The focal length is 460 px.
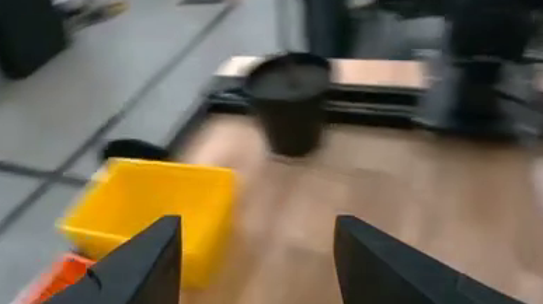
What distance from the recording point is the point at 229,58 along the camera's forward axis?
2.783 meters

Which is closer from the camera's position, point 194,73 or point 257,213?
point 257,213

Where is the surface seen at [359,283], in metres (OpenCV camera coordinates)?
(0.017, 0.026, 0.092)

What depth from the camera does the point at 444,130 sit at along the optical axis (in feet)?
1.883

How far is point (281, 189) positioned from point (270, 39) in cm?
250.7

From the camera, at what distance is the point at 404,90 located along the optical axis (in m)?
0.636

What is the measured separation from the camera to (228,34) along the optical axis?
3103 mm

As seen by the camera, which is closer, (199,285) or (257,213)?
(199,285)

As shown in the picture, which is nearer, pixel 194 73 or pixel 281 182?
pixel 281 182

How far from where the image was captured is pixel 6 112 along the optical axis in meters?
2.685

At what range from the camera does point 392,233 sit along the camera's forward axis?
47.4 centimetres

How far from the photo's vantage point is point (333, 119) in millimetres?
639

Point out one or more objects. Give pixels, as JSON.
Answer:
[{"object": "yellow basket", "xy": [150, 219]}]

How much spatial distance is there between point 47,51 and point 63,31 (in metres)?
0.216

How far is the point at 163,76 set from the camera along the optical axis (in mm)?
2746

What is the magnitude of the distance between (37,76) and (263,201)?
10.115ft

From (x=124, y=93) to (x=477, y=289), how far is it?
9.085ft

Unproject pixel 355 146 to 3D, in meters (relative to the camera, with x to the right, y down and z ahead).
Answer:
(0.105, -0.007, 0.593)
